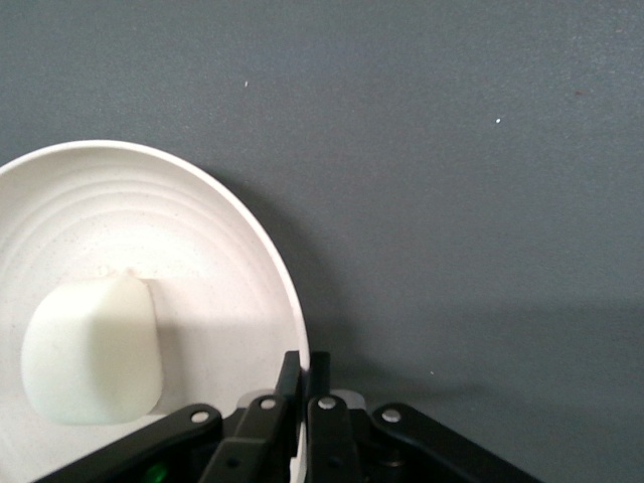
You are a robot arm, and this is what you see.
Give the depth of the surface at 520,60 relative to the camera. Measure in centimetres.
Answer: ~15.2 centimeters.
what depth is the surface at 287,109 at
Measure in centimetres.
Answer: ~16.7 centimeters.
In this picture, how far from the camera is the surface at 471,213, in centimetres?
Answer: ~15.9 centimeters.
